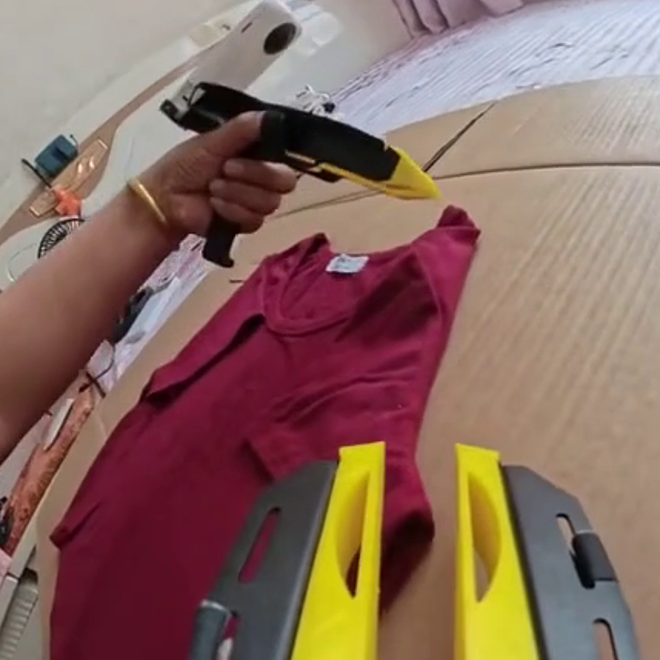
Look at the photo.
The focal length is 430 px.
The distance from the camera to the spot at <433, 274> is 40.9 centimetres.
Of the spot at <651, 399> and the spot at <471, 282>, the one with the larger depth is the spot at <471, 282>.
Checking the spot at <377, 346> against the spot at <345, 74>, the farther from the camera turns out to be the spot at <345, 74>.
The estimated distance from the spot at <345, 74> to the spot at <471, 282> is 249.0 centimetres.
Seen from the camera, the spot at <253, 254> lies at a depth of 100.7 centimetres.
